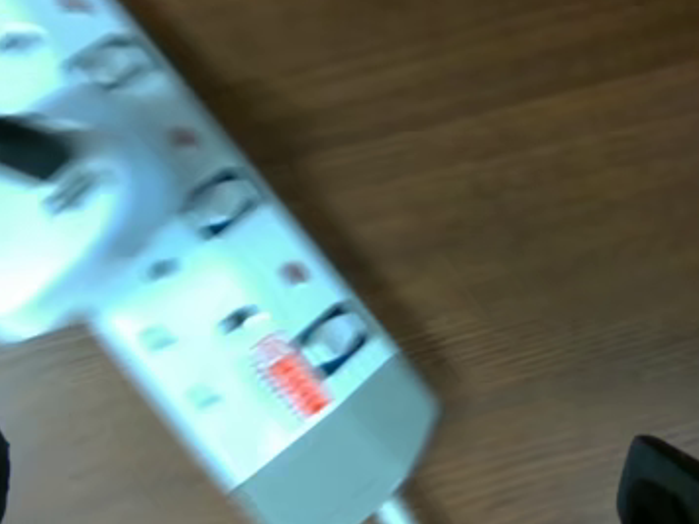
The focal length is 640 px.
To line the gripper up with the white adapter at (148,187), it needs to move 4 centimetres to the left.
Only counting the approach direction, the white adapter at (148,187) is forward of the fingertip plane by 8 centimetres.
